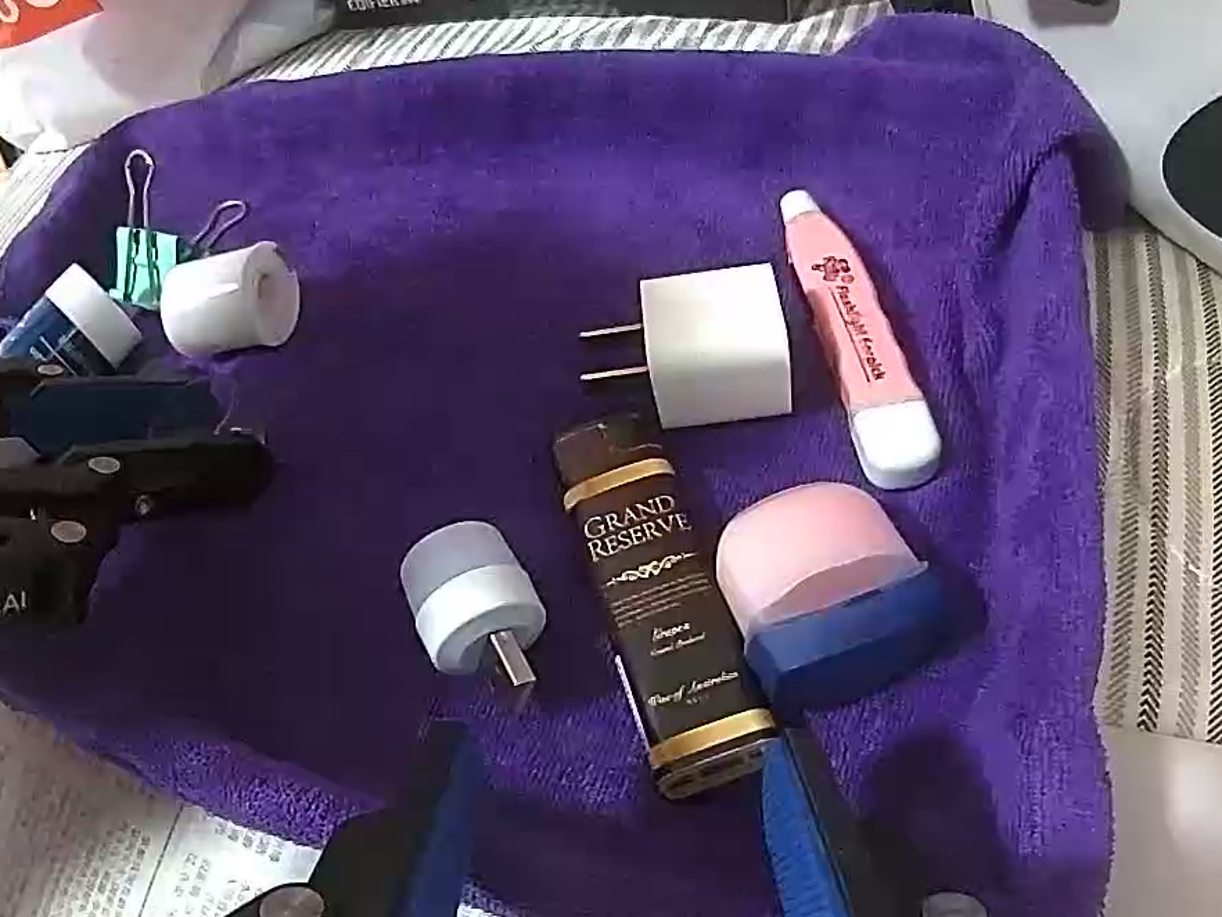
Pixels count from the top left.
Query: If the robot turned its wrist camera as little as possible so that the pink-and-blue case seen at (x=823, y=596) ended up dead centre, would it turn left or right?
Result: right
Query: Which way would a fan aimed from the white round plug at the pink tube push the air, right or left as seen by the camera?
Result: right
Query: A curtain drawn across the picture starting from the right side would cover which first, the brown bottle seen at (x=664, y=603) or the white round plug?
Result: the brown bottle
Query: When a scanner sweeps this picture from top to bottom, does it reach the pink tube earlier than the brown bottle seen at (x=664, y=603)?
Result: yes
